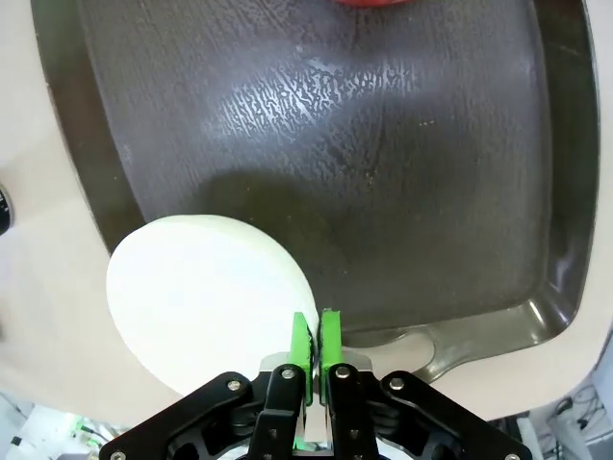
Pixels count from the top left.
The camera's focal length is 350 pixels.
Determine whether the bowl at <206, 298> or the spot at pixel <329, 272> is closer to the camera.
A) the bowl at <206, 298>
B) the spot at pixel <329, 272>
A
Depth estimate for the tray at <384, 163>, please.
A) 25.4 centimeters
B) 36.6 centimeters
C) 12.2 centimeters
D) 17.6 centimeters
D
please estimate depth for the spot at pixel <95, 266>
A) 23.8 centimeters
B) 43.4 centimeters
A
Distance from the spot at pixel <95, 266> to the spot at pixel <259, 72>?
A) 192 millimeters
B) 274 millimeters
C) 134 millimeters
A
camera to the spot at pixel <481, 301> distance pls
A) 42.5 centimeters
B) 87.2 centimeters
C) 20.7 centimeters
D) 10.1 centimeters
C
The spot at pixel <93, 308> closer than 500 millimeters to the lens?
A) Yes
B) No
A
